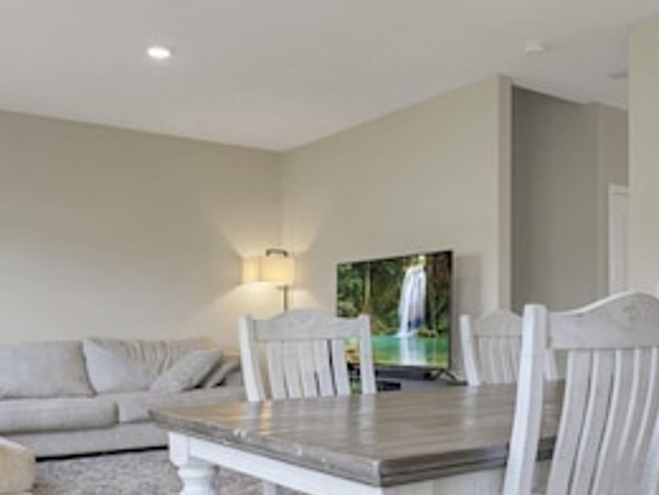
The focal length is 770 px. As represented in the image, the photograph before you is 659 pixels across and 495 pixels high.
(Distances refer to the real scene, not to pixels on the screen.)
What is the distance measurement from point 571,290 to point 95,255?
3737mm

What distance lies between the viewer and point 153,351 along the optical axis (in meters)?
6.23

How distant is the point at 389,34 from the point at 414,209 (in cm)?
152

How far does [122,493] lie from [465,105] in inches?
125

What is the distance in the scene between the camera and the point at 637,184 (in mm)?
4050

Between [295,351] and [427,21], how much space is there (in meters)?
2.35

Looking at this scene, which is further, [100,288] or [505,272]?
[100,288]

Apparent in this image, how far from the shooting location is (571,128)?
5670 mm

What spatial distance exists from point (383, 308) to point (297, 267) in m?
1.45

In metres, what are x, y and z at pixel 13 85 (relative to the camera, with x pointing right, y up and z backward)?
(-2.03, 1.03, -5.52)

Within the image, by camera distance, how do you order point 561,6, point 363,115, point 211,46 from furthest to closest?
point 363,115 > point 211,46 > point 561,6

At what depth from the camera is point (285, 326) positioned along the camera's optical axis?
246cm

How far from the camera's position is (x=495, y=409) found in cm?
185

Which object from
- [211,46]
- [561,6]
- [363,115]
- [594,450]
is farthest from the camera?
[363,115]

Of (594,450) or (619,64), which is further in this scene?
(619,64)

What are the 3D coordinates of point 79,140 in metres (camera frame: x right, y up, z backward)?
(-1.91, 0.79, -6.45)

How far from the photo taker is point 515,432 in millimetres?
1282

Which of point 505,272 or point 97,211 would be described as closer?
point 505,272

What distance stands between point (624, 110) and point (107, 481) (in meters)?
4.39

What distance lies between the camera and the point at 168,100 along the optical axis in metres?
5.76

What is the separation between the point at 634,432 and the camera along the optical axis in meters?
1.43

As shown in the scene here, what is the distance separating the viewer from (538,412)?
1269 mm

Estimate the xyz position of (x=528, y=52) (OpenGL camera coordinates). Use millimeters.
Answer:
(1169, 1117, -4514)
